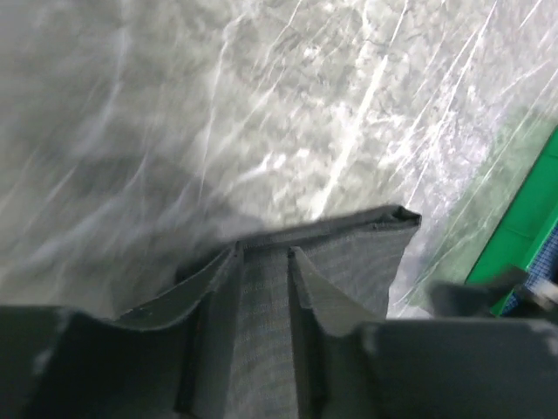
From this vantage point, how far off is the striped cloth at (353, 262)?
24 cm

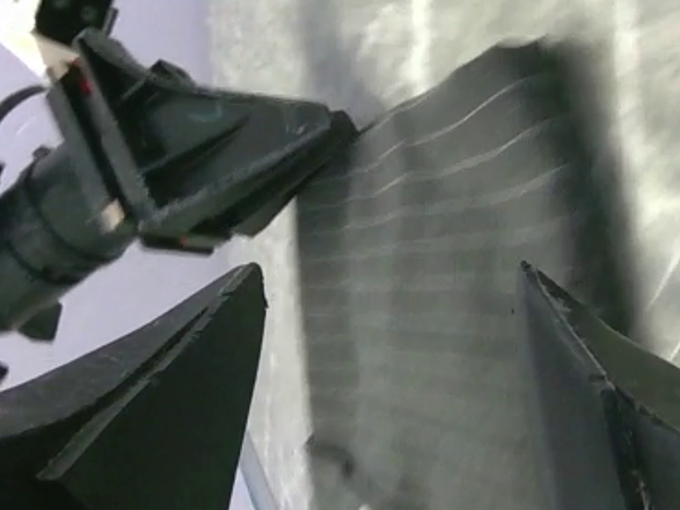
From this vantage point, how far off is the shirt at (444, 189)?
23 cm

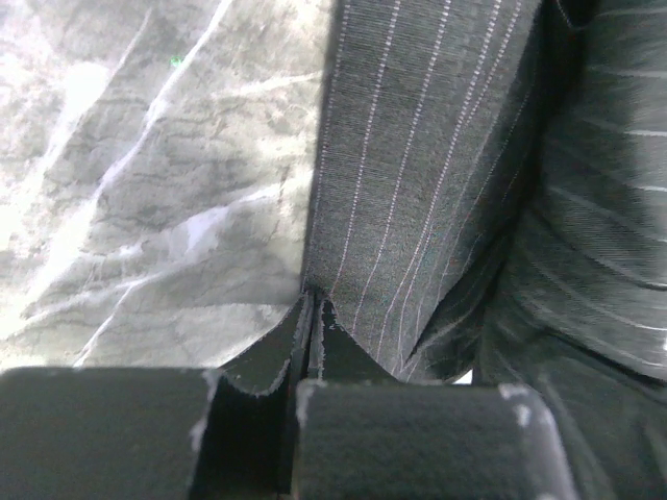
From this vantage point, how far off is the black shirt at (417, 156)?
12 cm

